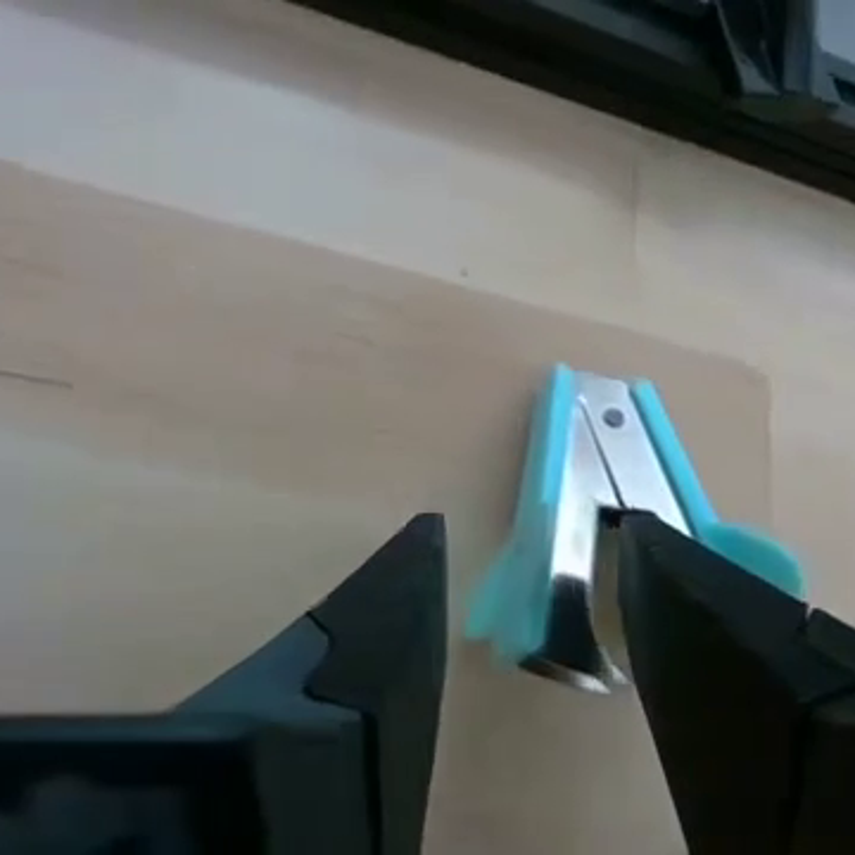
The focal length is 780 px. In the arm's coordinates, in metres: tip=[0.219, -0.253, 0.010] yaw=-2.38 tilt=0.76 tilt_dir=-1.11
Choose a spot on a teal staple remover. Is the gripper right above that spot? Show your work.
Teal staple remover: pixel (592, 514)
Going straight down, the gripper lands at: (534, 567)
Gap right in the picture ≈ 0.010 m
Gap up in the picture ≈ 0.009 m
Picture right, in the arm's axes = (cos(yaw), sin(yaw)) = (cos(-2.38), sin(-2.38)) = (-0.724, -0.690)
Picture up, in the arm's axes = (-sin(yaw), cos(yaw)) = (0.690, -0.724)
Move = gap right * picture right + gap up * picture up = 0.010 * (-0.724, -0.690) + 0.009 * (0.690, -0.724) = (-0.001, -0.013) m
New position = tip + move = (0.219, -0.253) + (-0.001, -0.013) = (0.218, -0.266) m
Length of the move = sqrt((-0.001)^2 + (-0.013)^2) = 0.013 m
Lined up (within 0.02 m)? 0.013 < 0.02, so yes
